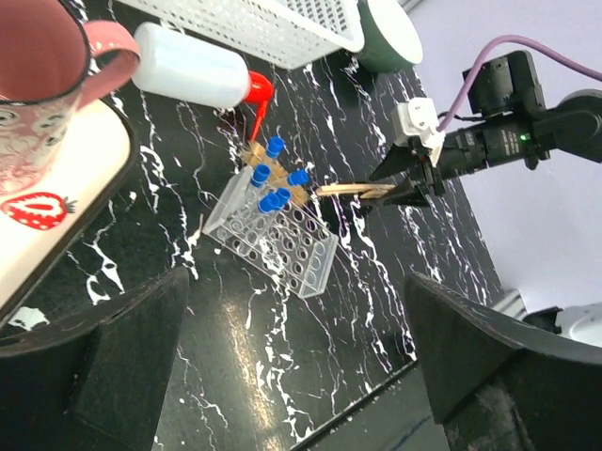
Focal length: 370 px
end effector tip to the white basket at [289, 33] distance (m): 0.362
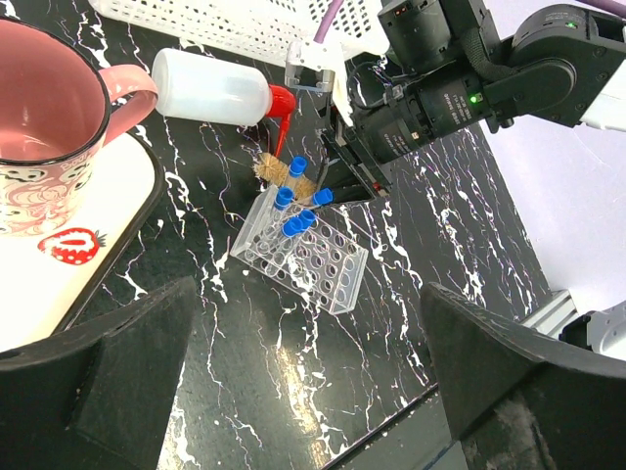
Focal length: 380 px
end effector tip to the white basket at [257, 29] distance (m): 0.345
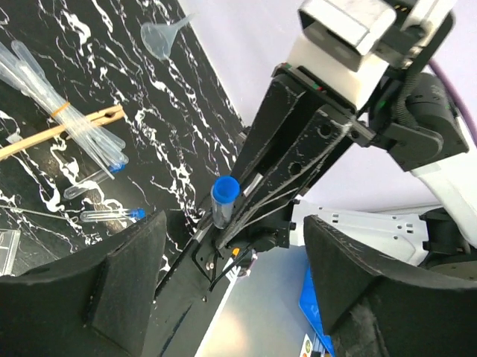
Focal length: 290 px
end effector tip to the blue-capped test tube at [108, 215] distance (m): 0.284
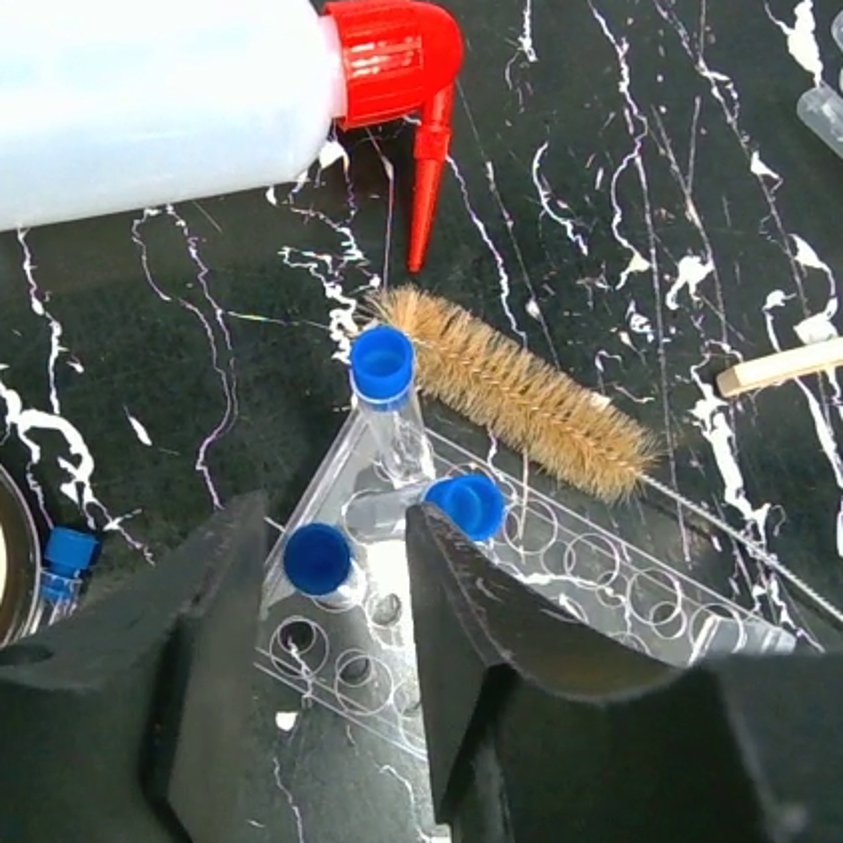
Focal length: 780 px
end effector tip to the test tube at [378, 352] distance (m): 0.034
